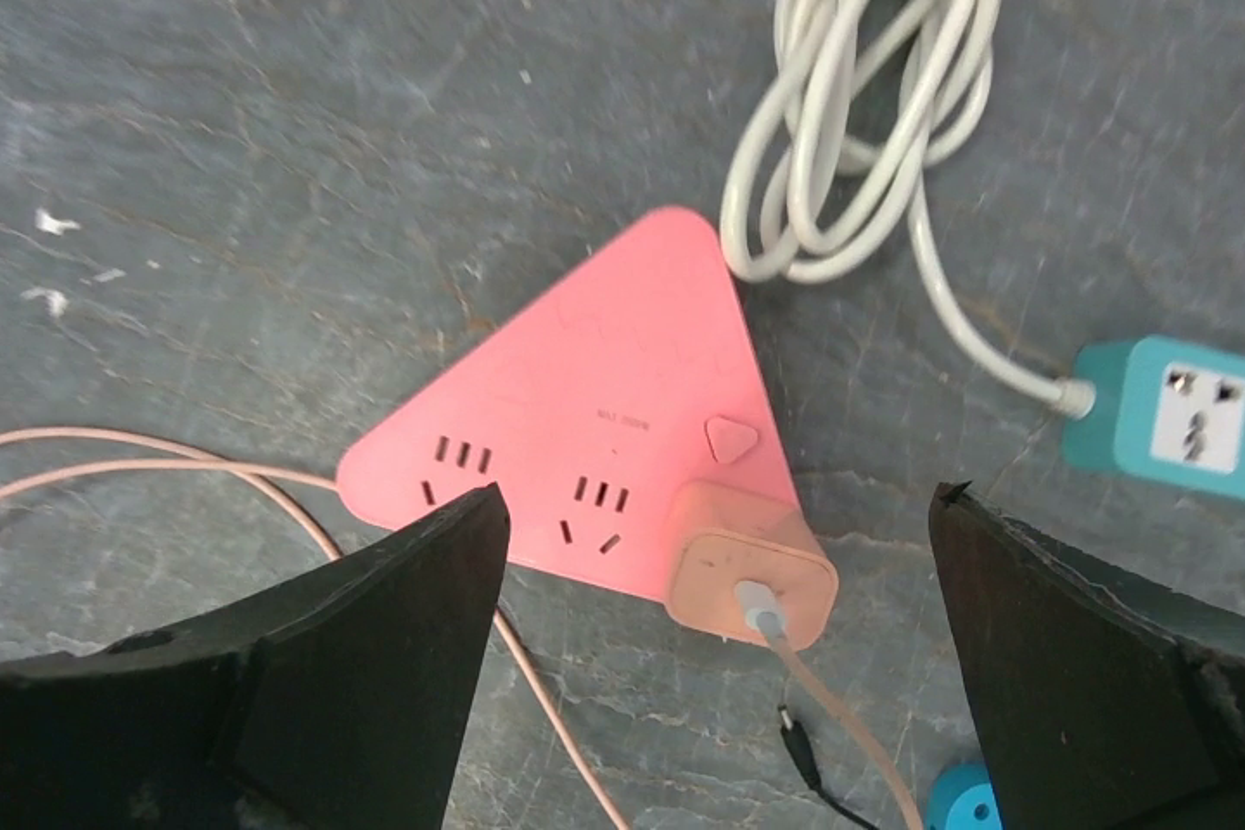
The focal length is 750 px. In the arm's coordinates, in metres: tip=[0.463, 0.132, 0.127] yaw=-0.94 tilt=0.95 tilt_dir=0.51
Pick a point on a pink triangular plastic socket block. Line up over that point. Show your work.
Pink triangular plastic socket block: at (585, 389)
Where the gripper would land: (678, 485)
Offset right in the image: about -0.027 m
Offset up in the image: about 0.027 m
Image right, in the arm's axes = (cos(yaw), sin(yaw)) = (cos(-0.94), sin(-0.94)) = (0.590, -0.808)
Image up, in the arm's axes = (-sin(yaw), cos(yaw)) = (0.808, 0.590)
Move = offset right * image right + offset up * image up = -0.027 * (0.590, -0.808) + 0.027 * (0.808, 0.590) = (0.006, 0.038) m
Target = tip + move = (0.463, 0.132) + (0.006, 0.038) = (0.469, 0.170) m
Length of the move = sqrt(0.006^2 + 0.038^2) = 0.038 m
Lined up to begin with (within 0.02 m)? 0.038 >= 0.02, so no
